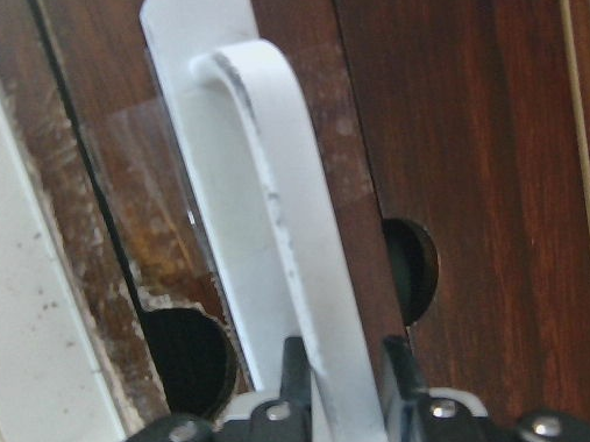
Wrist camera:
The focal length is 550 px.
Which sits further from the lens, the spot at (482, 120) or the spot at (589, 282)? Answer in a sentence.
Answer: The spot at (589, 282) is deeper.
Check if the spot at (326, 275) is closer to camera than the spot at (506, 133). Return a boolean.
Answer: True
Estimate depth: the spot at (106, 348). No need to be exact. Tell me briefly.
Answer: Roughly 14 cm from the viewpoint.
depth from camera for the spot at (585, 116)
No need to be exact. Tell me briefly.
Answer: About 21 cm from the camera.
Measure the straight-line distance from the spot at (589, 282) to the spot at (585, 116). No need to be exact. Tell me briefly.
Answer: roughly 7 cm
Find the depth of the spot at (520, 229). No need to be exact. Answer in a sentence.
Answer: It's roughly 20 cm from the lens.
